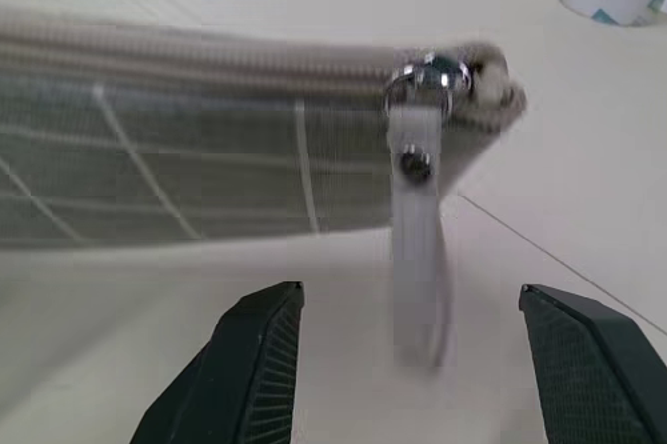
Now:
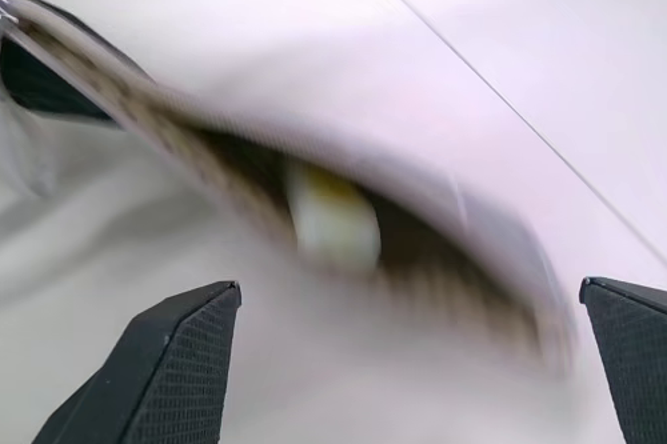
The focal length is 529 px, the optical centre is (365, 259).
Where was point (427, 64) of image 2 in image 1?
hidden
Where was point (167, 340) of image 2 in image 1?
on the gripper
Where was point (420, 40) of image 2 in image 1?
hidden
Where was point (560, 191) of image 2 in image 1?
hidden
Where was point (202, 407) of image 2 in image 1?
on the gripper
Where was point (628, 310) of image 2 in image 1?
on the gripper
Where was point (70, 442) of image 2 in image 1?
on the gripper
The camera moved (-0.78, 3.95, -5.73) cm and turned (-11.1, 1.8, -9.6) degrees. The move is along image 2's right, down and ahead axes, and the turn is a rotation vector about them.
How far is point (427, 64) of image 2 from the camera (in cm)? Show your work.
Same point in image 1: hidden, so can't triangulate
Estimated depth ~ 32.8 cm
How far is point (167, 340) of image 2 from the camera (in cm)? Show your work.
Same point in image 1: it moves with the camera, so can't triangulate
Estimated depth ~ 7.0 cm
